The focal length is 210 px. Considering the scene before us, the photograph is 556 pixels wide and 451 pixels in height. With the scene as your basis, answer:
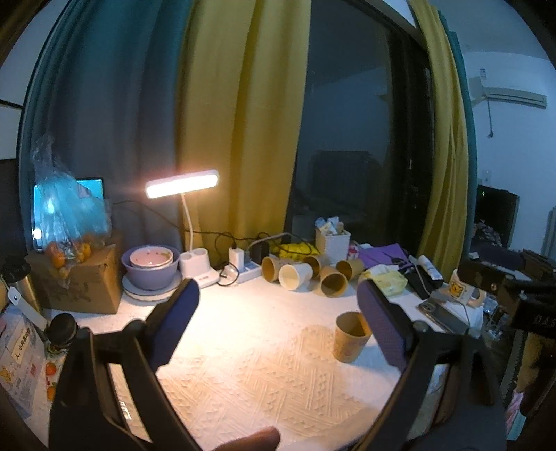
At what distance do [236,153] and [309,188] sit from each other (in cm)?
40.5

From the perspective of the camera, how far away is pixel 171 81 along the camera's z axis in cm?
37.7

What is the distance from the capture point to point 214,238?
60.5 centimetres

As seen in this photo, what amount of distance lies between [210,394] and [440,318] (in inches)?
21.09

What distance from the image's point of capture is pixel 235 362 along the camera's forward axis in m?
0.315

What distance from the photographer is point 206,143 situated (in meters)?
0.504

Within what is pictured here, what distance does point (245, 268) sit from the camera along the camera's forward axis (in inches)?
24.45

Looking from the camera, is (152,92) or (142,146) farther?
(142,146)

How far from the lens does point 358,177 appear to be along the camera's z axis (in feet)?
3.459

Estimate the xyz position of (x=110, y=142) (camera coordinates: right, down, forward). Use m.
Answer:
(-0.446, -0.224, 0.415)

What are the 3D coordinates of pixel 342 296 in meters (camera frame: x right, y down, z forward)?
(0.182, 0.195, 0.536)

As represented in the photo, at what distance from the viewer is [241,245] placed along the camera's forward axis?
0.639 metres

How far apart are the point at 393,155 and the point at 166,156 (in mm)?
1241

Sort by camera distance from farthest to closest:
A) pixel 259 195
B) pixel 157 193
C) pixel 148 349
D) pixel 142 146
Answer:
pixel 259 195 > pixel 142 146 > pixel 157 193 > pixel 148 349

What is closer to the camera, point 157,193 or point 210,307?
point 157,193

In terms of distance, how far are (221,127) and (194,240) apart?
325 mm

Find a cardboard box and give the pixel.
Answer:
(80,278)

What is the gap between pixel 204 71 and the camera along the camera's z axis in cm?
40.8
